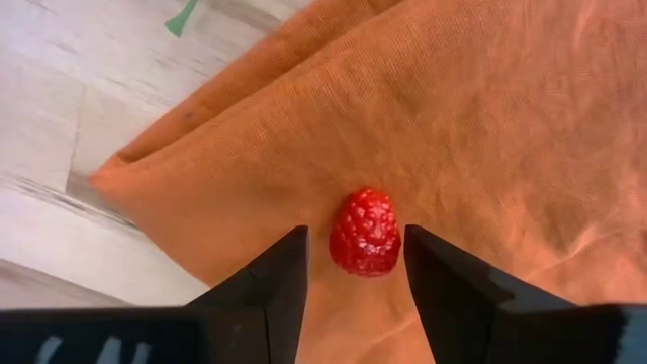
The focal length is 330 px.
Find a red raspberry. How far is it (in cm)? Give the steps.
Location: (366, 233)
Endpoints: (357, 274), (378, 190)
Span in pixels = √((378 − 357)² + (274 − 190)²) = 87 px
Real span ≈ 2.6 cm
Depth = focal length × real span ÷ span in pixels = 330 × 2.6 ÷ 87 = 9.9 cm
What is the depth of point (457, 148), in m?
0.096
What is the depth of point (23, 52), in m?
0.094
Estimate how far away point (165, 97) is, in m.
0.100
